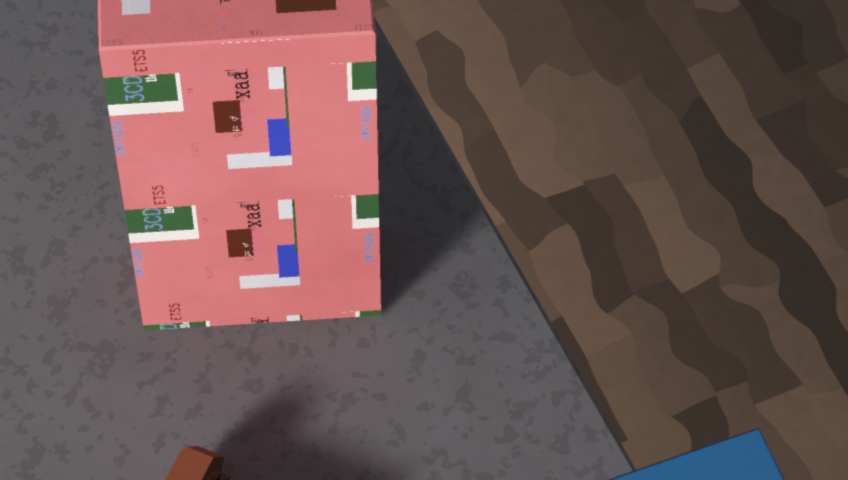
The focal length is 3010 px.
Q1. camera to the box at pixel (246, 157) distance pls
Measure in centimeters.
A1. 98 cm

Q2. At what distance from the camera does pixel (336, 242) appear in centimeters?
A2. 103 cm

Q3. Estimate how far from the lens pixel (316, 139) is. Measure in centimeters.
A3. 97 cm

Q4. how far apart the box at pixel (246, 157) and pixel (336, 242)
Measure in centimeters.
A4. 6 cm

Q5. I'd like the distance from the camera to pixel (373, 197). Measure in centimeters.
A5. 101 cm

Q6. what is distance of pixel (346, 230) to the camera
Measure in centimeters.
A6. 102 cm

